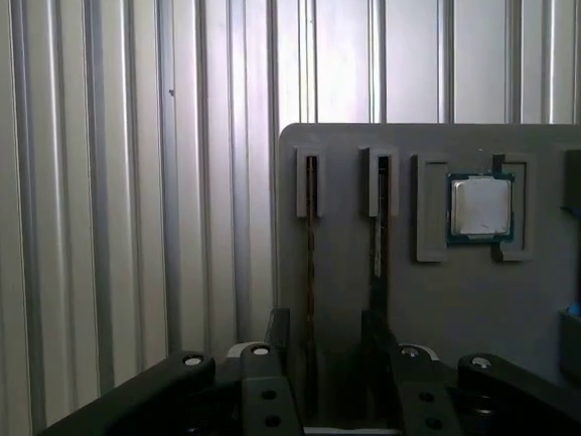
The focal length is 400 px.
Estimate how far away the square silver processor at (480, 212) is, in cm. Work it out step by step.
Real size ~ 3.3 cm
Opposite edges: (480, 176), (480, 238)
Size in the image = 238 - 176 = 62 px
Depth = focal length * real size / size in the image = 400 * 3.3 / 62 = 21.3 cm
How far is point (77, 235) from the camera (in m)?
0.224
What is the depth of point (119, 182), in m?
0.223
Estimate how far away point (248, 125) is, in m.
0.224
